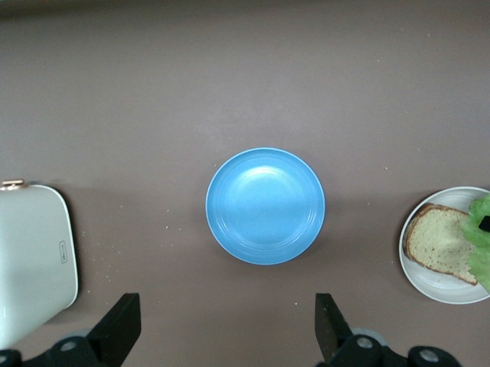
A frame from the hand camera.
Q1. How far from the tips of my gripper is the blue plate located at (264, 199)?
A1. About 35.2 centimetres

